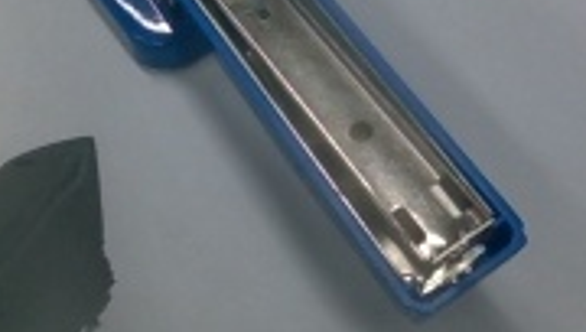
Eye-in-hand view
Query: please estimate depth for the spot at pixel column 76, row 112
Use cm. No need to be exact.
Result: About 17 cm.
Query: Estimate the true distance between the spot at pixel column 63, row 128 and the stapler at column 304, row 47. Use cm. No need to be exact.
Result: About 7 cm.
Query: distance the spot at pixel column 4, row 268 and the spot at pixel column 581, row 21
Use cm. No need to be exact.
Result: About 14 cm.
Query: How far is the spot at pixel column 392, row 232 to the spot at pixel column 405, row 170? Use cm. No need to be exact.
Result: About 1 cm.
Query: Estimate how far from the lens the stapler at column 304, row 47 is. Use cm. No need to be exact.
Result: About 13 cm.
